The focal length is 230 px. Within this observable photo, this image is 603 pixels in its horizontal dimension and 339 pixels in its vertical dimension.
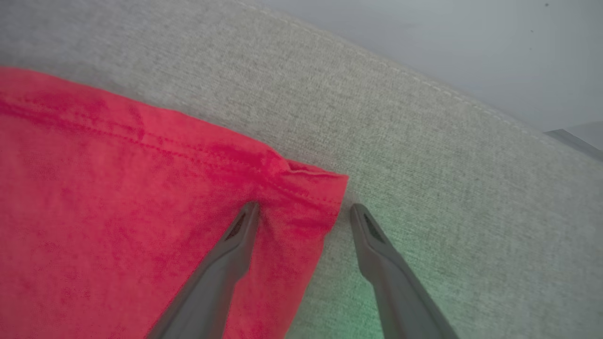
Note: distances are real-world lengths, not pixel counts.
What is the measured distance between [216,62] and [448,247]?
16.5 cm

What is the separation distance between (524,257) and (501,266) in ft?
0.052

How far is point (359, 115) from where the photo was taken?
0.430ft

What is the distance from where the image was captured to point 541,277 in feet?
0.424

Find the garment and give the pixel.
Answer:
[117, 189]

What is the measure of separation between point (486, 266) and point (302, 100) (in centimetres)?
14.1

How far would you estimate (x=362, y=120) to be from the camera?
5.17 inches

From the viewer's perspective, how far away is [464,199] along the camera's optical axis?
13.1cm

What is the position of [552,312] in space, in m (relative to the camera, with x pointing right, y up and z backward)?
(0.151, -0.087, -0.128)

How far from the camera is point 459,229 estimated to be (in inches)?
5.10

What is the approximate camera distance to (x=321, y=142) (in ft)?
0.427

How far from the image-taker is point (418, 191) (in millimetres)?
131

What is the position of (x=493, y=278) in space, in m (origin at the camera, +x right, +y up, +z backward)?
(0.110, -0.063, -0.127)

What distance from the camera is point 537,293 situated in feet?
0.420

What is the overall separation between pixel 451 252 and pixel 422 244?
1.7 cm
